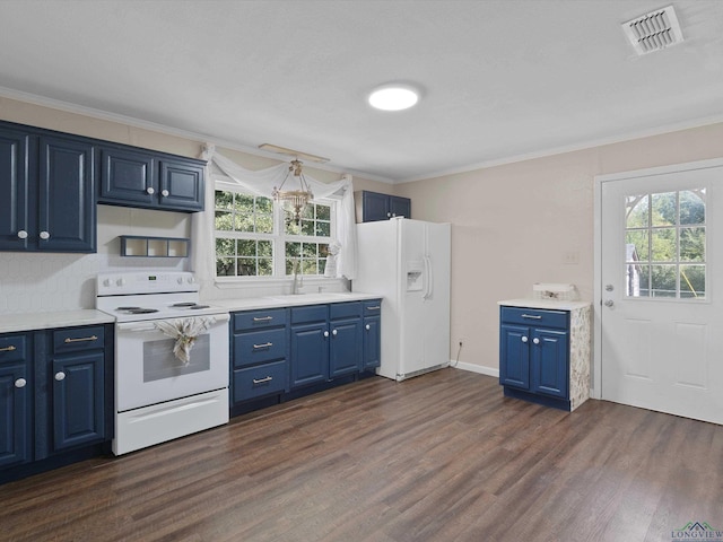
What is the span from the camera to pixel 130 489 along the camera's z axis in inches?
89.9

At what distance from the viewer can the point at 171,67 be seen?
8.00ft

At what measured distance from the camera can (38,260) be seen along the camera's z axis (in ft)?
9.50

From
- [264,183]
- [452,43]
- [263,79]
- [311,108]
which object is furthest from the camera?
[264,183]

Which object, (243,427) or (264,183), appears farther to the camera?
(264,183)

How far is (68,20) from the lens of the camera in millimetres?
1988

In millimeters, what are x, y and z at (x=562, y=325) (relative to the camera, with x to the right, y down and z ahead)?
(1687, 461, 3498)

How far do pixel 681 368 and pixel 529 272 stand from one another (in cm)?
149

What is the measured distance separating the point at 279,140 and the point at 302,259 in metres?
1.32

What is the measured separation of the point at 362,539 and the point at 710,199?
11.5 feet

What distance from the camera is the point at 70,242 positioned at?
2.79m

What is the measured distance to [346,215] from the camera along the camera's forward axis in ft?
15.7

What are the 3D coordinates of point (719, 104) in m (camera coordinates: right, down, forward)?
(2.58, -1.20, 3.00)

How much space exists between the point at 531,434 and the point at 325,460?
59.9 inches

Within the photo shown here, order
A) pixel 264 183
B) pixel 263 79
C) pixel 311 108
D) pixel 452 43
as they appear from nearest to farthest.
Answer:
pixel 452 43 → pixel 263 79 → pixel 311 108 → pixel 264 183

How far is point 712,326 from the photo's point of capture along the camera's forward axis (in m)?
3.24

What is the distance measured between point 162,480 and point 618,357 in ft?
12.1

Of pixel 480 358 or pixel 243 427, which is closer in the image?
pixel 243 427

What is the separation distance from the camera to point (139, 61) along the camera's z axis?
237 centimetres

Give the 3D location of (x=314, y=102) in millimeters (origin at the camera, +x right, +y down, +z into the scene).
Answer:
(-334, -1204, 2965)

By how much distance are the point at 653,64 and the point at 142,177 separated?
343cm

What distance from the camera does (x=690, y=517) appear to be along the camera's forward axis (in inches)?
79.7

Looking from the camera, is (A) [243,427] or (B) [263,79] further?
(A) [243,427]
